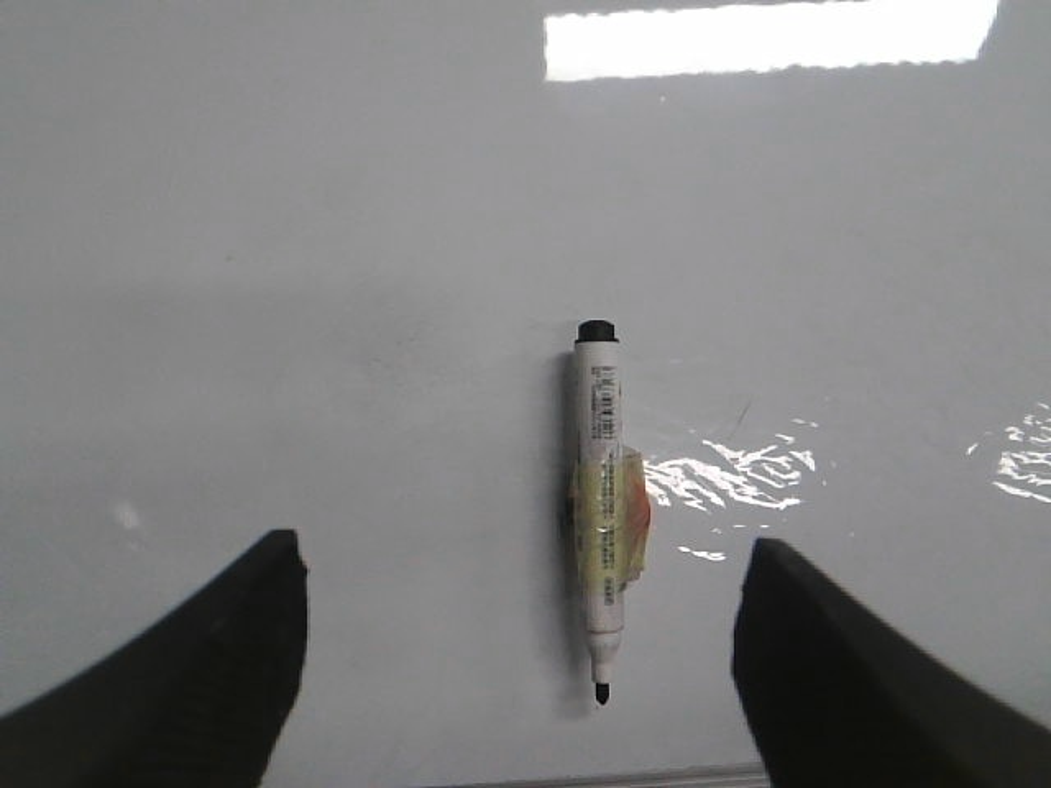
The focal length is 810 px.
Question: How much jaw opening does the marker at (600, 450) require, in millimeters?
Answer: About 16 mm.

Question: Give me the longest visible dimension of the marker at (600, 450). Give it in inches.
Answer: About 5.2 in.

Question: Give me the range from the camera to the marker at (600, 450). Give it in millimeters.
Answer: About 270 mm.

